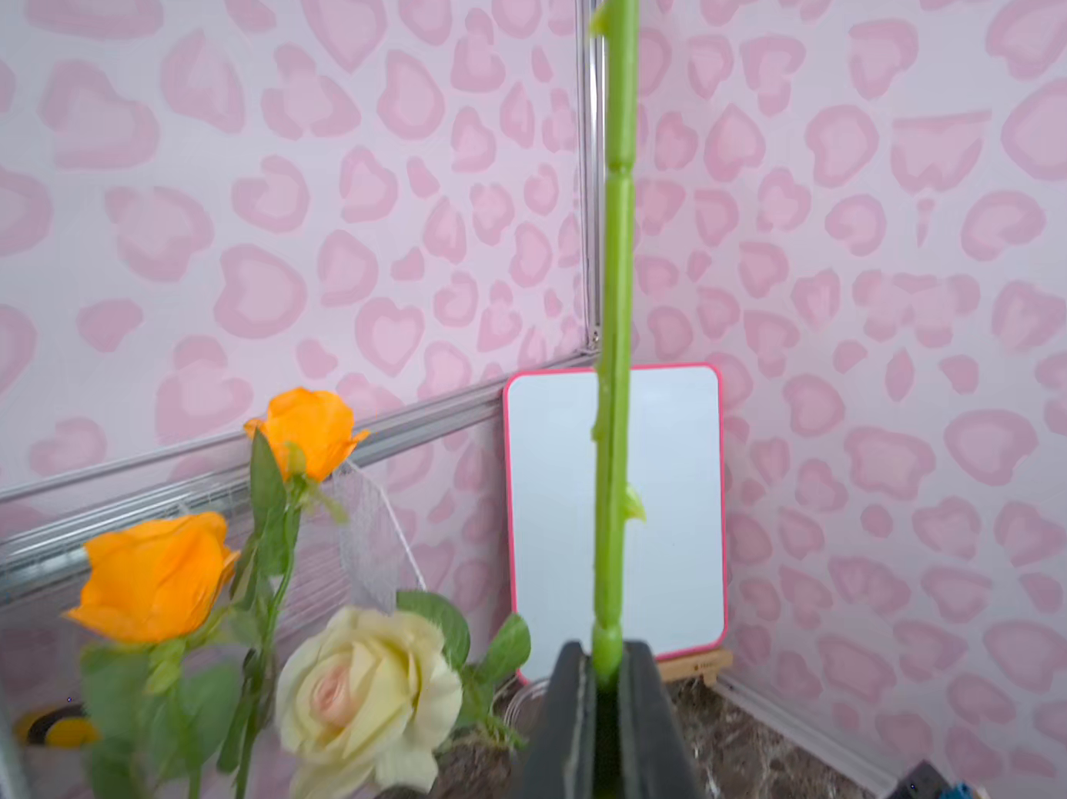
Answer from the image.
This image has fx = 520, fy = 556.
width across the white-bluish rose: 9.1 cm
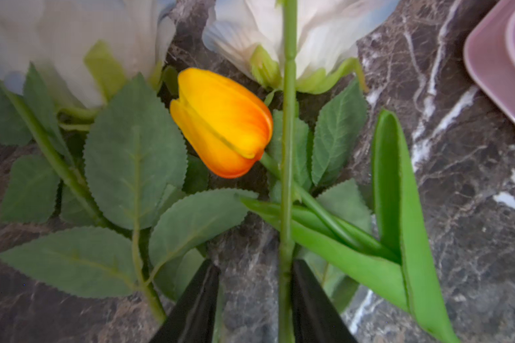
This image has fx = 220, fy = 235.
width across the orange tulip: 3.0 cm
